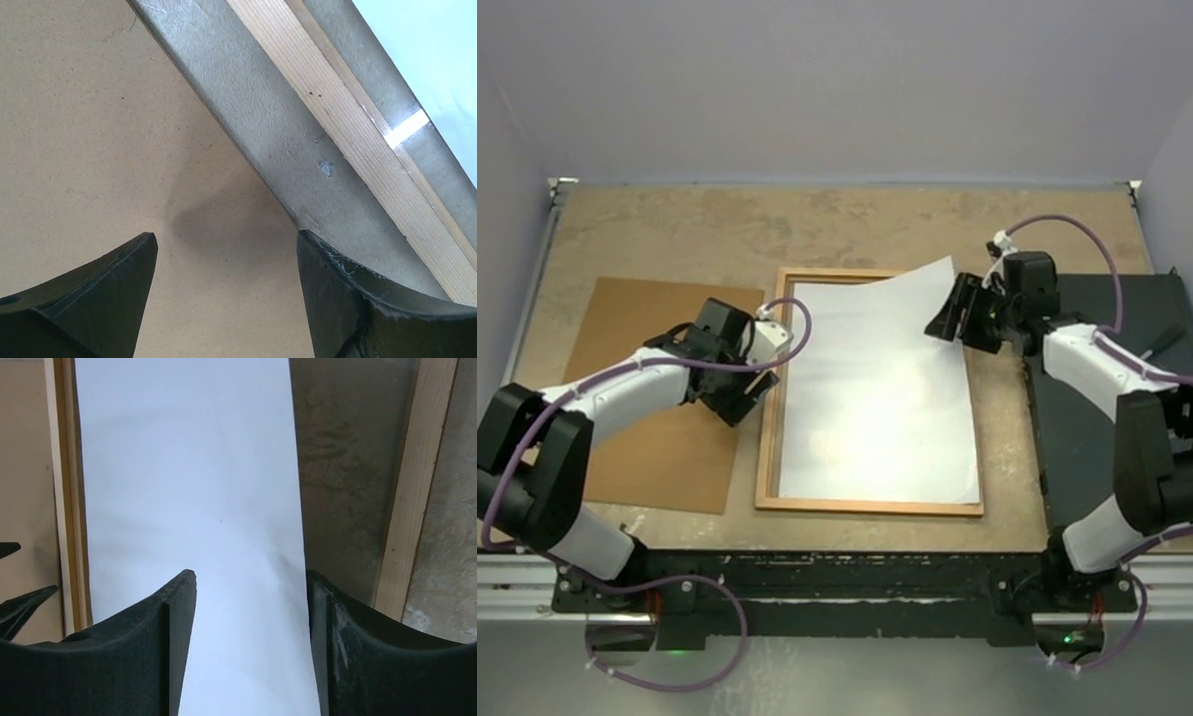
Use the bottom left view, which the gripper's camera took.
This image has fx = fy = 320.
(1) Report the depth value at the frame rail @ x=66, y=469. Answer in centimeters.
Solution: 32.9 centimeters.
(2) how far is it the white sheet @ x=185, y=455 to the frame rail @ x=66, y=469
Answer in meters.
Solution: 0.151 meters.
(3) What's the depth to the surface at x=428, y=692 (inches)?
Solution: 1.9 inches.
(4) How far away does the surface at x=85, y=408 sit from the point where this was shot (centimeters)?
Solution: 31.5 centimeters.
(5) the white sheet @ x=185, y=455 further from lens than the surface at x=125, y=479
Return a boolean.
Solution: False
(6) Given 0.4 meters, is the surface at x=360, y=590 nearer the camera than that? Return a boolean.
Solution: True
